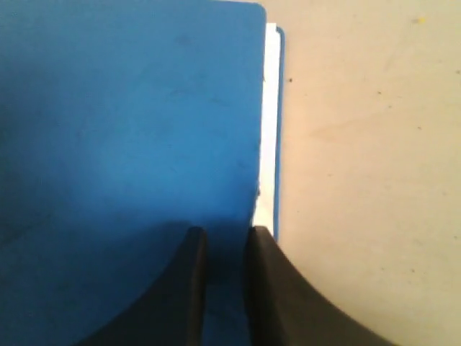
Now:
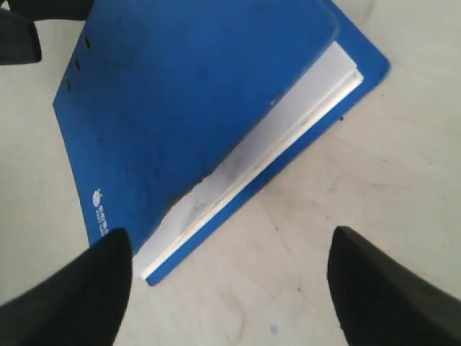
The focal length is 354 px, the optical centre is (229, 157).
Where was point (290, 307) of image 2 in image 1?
out of view
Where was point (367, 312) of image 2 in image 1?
on the gripper
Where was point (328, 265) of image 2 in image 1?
on the gripper
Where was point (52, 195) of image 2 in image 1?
out of view
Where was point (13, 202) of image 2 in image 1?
out of view
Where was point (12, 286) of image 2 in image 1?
out of view
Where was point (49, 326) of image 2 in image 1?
on the gripper
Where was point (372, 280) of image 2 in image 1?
on the gripper
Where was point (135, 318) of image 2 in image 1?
out of view
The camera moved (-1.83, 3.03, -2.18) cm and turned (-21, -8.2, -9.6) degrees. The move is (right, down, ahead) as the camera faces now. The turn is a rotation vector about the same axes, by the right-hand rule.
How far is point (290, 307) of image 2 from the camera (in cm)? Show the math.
Match in image 1: out of view, so can't triangulate
Estimated depth ≈ 16.0 cm
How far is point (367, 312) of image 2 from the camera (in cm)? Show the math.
Match in image 1: it moves with the camera, so can't triangulate
Estimated depth ≈ 8.9 cm
